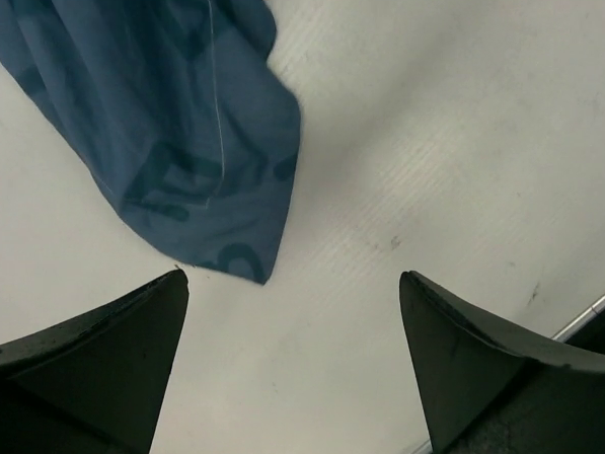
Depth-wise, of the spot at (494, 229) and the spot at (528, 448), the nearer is the spot at (528, 448).
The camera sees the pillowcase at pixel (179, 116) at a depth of 0.24 m.
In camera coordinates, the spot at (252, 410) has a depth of 0.31 m.
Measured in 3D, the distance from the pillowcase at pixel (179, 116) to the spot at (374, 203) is 0.13 m.
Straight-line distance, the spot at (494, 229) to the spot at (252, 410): 0.22 m.
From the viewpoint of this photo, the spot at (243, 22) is 0.22 m away.
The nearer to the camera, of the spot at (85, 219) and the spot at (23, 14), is the spot at (23, 14).
